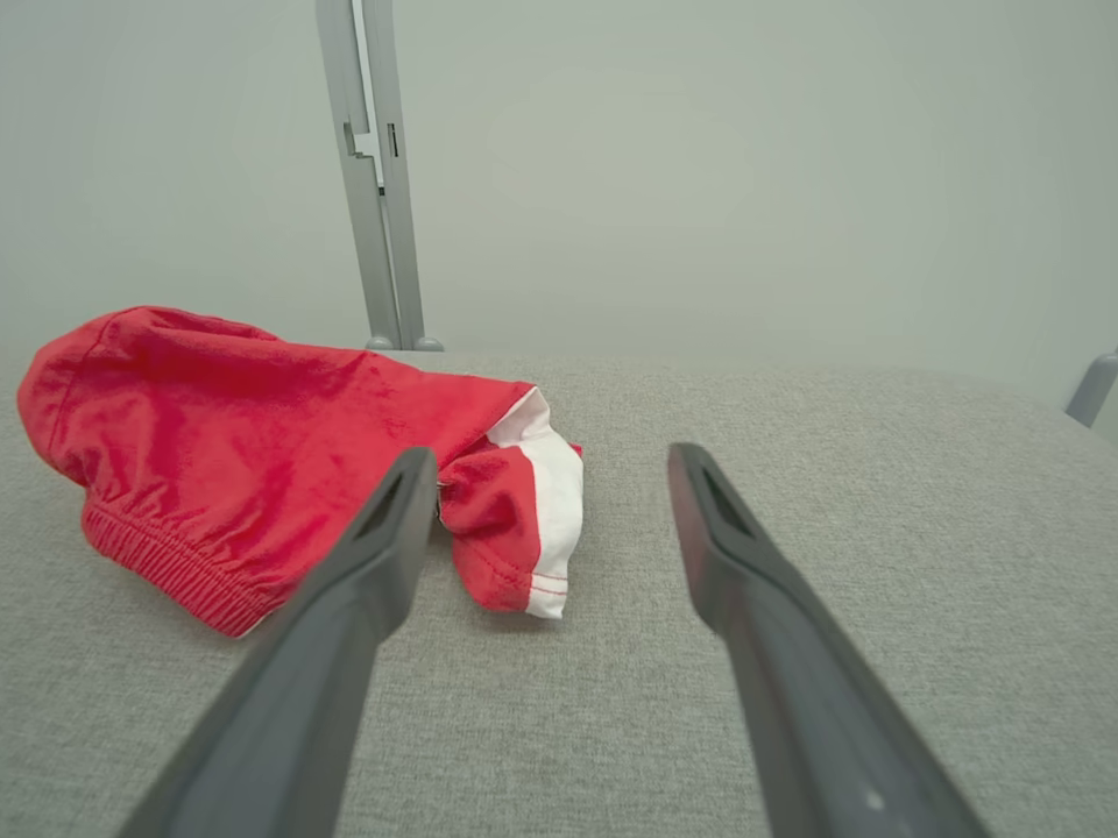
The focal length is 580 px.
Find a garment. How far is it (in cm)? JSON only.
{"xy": [227, 432], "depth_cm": 24.7}
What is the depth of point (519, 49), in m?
0.61
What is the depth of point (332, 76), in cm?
62.7
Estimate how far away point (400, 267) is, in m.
0.74
